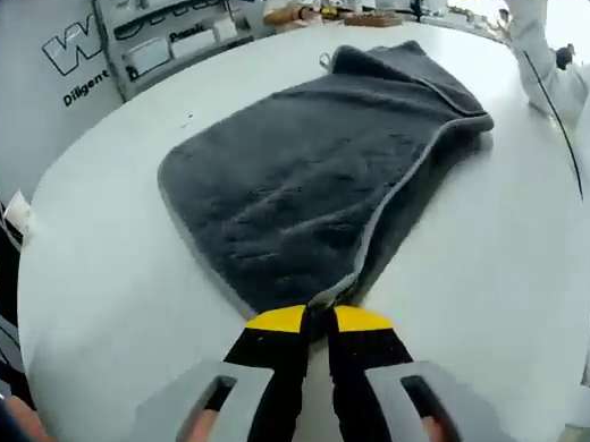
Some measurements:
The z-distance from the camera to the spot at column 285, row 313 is 4.0 in.
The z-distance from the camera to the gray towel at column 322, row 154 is 8.8 in.
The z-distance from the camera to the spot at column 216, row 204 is 8.0 in.
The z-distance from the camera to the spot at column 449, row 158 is 7.8 in.
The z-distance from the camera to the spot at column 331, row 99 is 11.8 in.
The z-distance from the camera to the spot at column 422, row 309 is 4.9 in.
